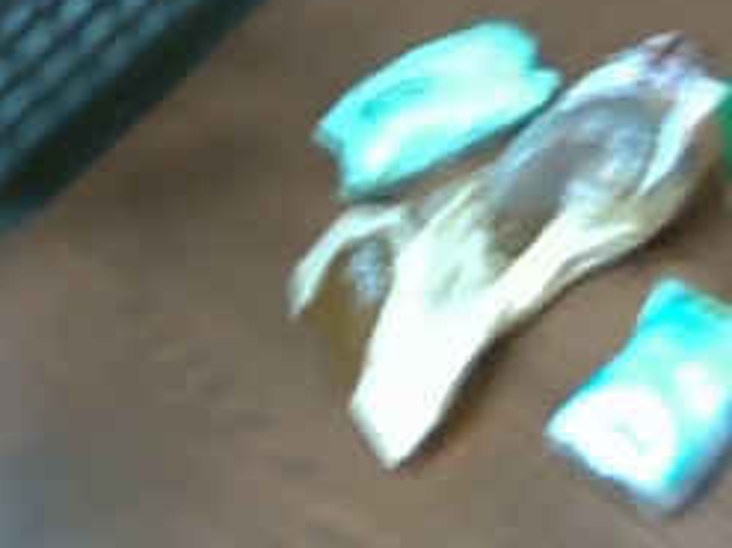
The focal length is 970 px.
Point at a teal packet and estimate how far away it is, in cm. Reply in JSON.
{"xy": [647, 428], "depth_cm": 33.4}
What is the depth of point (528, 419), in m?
0.39
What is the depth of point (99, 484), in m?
0.47
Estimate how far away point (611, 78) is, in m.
0.43
